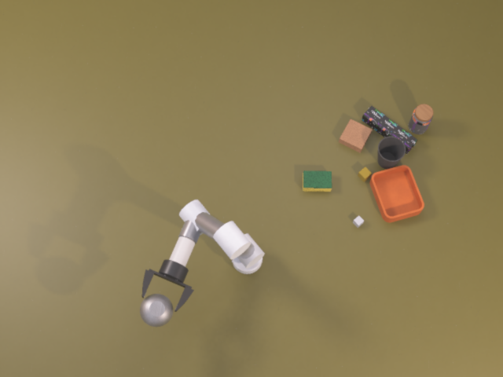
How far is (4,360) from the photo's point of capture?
2.31 meters

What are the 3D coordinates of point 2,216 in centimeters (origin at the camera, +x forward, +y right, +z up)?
(247.4, -77.3, -8.7)

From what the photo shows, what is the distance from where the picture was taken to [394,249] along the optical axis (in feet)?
8.03

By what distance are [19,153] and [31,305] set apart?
501 mm

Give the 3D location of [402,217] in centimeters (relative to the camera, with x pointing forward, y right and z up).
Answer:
(245.8, 46.5, -8.9)

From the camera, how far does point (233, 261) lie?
2395 mm

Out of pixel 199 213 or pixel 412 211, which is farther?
pixel 412 211

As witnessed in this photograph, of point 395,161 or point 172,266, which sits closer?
point 172,266

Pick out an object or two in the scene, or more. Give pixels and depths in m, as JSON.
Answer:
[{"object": "box", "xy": [355, 136], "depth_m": 2.551}, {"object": "cup", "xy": [390, 151], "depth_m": 2.555}]

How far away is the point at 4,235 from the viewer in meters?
2.45

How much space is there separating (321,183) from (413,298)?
448mm

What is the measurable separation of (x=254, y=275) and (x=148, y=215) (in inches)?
14.93

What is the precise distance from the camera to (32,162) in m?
2.54

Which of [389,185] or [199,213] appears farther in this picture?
[389,185]

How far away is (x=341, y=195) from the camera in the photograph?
8.234ft

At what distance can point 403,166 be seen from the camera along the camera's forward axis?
8.214 feet

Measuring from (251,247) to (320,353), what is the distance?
1.237ft

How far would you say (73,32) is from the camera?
8.910ft
